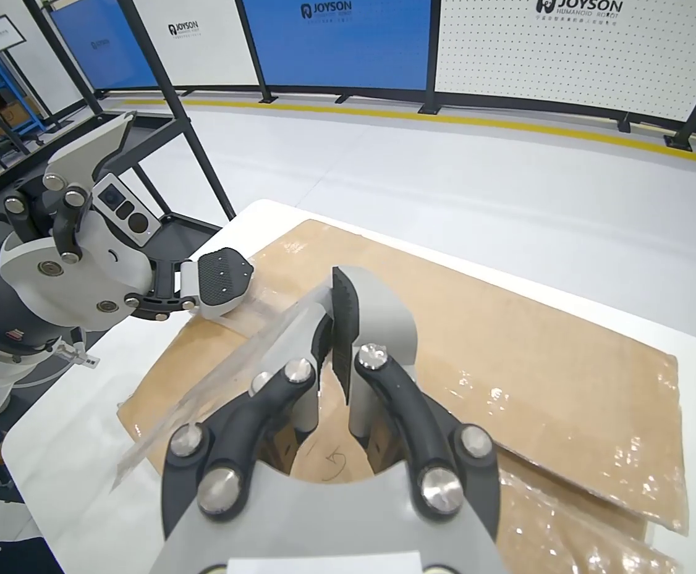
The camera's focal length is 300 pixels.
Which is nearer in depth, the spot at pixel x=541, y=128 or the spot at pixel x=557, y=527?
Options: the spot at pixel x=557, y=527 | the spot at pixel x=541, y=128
the spot at pixel x=557, y=527

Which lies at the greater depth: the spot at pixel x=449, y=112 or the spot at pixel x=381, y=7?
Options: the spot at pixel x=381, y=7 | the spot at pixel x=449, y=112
the spot at pixel x=449, y=112

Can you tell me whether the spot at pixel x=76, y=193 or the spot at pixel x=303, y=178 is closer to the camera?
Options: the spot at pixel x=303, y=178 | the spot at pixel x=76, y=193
the spot at pixel x=76, y=193

